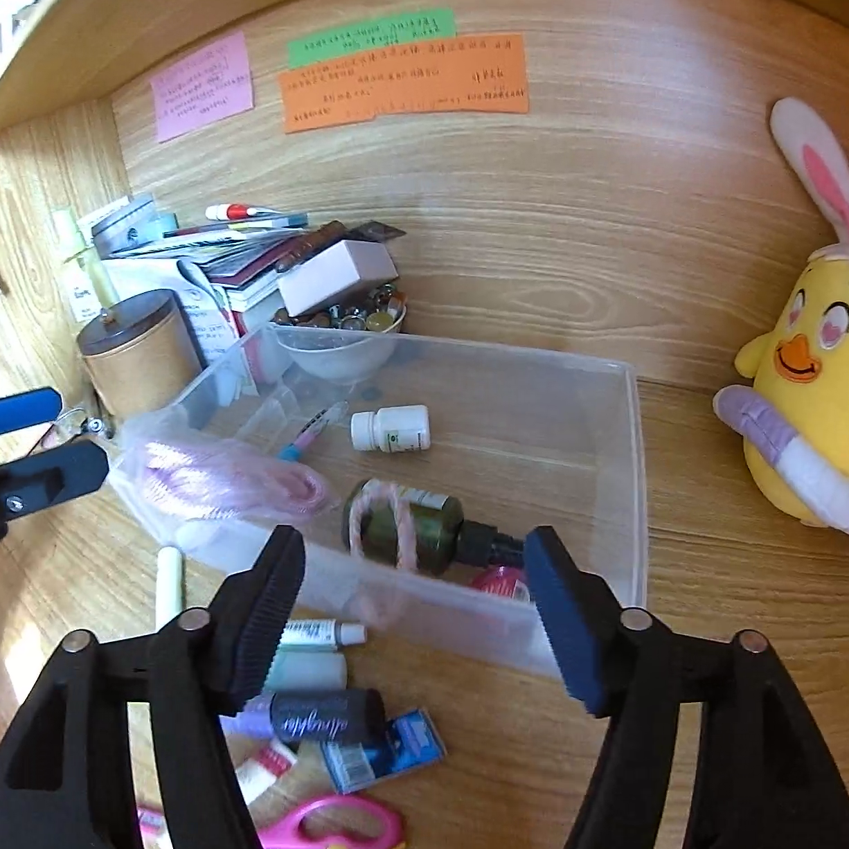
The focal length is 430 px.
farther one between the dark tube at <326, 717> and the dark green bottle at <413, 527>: The dark green bottle
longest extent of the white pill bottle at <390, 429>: 5.1 cm
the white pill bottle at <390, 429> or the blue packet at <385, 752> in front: The blue packet
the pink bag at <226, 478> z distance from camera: 15.5 cm
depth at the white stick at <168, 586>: 21.9 cm
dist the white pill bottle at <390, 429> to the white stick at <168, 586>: 17.3 cm
